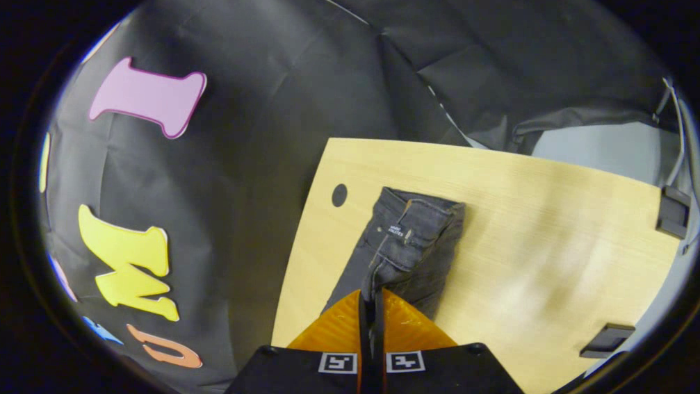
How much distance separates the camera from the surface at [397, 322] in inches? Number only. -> 3.7
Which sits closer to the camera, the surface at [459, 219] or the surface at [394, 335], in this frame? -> surface at [394, 335]
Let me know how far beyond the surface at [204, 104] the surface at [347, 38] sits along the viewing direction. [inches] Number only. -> 4.0
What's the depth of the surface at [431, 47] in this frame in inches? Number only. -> 20.3
